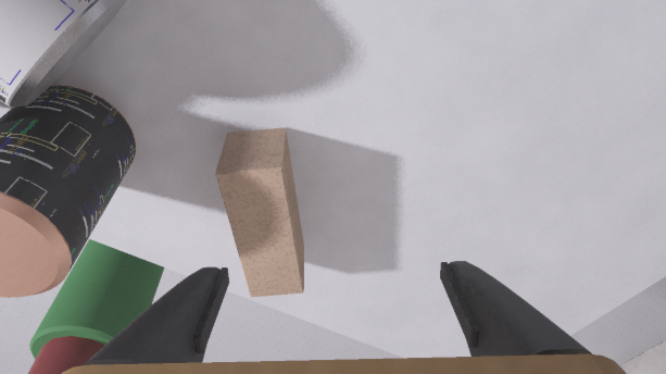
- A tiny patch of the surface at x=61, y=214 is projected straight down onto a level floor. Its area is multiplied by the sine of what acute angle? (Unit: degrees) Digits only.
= 0
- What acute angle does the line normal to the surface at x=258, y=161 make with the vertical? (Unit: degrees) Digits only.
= 90
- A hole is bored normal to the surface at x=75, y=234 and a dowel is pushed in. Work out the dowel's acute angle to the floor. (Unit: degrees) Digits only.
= 0
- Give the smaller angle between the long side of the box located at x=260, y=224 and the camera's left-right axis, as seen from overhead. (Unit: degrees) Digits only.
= 86
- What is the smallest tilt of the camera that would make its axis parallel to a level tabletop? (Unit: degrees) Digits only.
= 53
